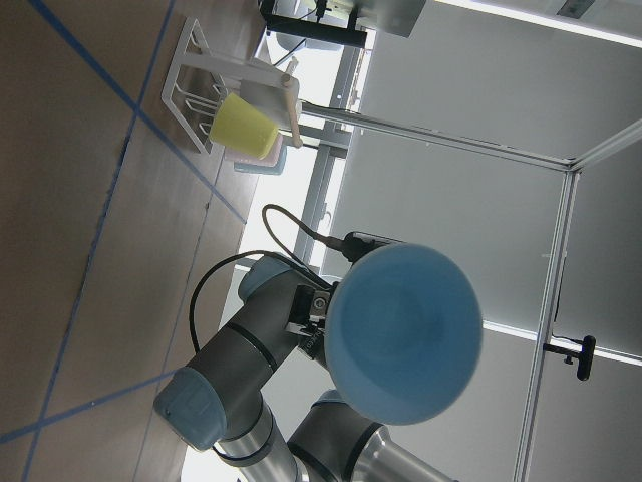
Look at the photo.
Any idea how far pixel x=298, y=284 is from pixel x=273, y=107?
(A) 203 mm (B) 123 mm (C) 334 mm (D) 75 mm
C

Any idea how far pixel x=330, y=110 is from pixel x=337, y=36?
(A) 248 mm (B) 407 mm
A

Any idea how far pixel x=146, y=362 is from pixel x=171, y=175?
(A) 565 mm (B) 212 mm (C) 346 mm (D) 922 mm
C

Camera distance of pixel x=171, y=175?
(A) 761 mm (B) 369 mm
A

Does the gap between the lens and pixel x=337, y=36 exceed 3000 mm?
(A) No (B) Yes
A

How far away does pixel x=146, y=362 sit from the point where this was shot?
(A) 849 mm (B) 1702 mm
A

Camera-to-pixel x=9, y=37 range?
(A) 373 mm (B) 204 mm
A

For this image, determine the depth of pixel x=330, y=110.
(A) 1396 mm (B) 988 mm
A

